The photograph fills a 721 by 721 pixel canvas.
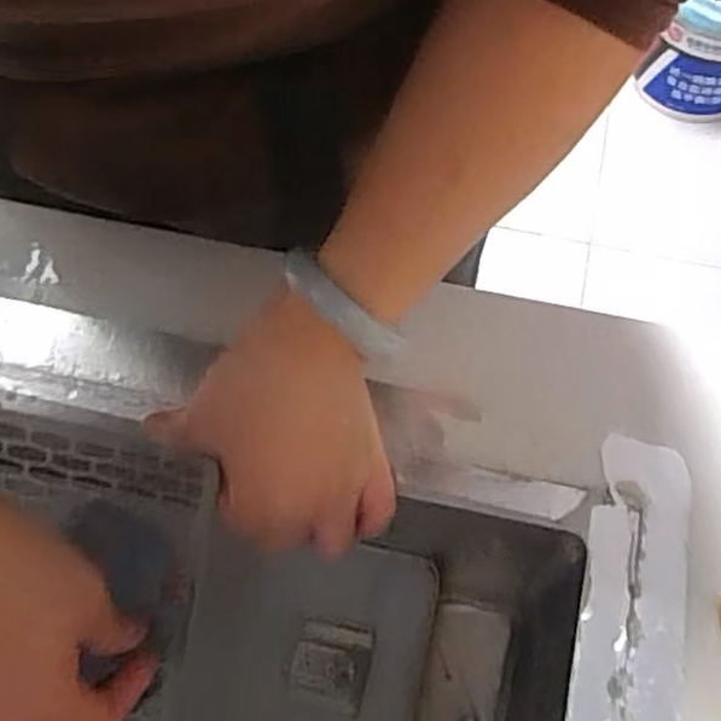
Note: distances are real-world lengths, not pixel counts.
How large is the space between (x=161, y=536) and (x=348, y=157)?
221 millimetres

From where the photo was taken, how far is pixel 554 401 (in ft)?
1.43

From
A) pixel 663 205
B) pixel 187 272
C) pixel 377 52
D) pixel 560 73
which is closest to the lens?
pixel 560 73

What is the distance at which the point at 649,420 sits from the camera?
0.42 m

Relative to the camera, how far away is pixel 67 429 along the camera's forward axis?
0.46m

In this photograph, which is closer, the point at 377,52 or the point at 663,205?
the point at 377,52

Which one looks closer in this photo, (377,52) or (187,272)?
(377,52)

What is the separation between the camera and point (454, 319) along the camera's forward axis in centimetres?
45.3

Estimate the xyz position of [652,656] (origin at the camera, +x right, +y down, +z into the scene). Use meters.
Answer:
(0.133, 0.131, 0.389)

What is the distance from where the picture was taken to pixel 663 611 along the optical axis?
395 mm

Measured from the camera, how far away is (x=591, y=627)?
1.308 ft

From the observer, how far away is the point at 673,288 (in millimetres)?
1624

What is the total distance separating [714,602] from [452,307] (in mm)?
191

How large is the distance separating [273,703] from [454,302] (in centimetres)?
26.9

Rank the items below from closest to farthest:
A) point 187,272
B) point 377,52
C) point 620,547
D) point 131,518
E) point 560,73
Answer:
point 560,73, point 377,52, point 620,547, point 131,518, point 187,272

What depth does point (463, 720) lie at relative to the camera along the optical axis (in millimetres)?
578

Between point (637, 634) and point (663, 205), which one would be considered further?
point (663, 205)

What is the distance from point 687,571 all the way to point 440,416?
0.459 feet

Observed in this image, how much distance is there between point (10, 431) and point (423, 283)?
0.24 metres

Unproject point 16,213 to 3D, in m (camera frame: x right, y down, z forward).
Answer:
(-0.211, -0.096, 0.550)

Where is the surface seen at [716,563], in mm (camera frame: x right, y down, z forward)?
(169, 94, 396)

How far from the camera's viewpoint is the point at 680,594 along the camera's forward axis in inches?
15.61

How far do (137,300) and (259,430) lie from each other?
0.23 metres
